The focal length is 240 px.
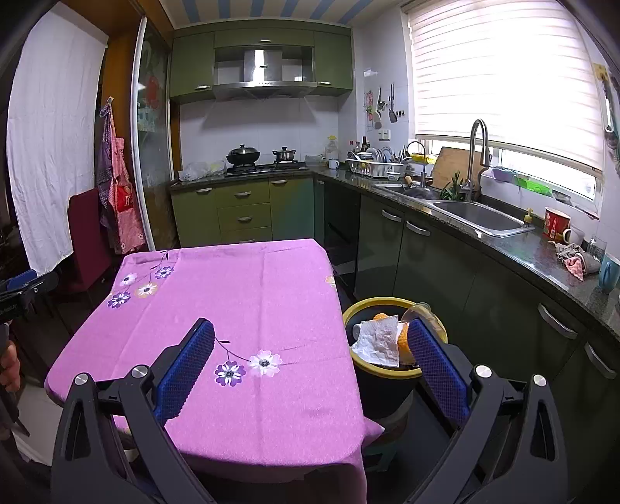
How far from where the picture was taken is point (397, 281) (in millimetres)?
1050

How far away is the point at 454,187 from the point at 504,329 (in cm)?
78.2

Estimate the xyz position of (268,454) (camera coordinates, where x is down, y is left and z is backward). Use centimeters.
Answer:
(22.9, 4.6, -20.4)

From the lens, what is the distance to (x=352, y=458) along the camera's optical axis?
19.9 cm

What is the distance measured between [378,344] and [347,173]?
1611 millimetres

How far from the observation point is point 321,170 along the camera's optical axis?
2031 millimetres

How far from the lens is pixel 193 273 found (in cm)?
58.3

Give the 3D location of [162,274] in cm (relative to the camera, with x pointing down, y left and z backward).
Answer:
(4.9, 40.9, -58.2)

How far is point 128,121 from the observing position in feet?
3.285

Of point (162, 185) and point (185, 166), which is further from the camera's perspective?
point (185, 166)

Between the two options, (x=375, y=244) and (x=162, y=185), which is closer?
(x=375, y=244)

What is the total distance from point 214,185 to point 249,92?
0.972 meters

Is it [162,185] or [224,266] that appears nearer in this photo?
[224,266]

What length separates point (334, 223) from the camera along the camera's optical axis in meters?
1.750

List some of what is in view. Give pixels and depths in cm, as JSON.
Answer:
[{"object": "yellow-rimmed bin", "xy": [383, 374], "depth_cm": 35.7}, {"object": "crumpled paper", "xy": [378, 343], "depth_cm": 42.4}, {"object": "tabletop", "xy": [240, 294], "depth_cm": 50.2}]

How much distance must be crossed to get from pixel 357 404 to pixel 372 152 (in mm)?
1845

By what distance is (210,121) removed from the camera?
2.032m

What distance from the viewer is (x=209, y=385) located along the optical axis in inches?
11.48
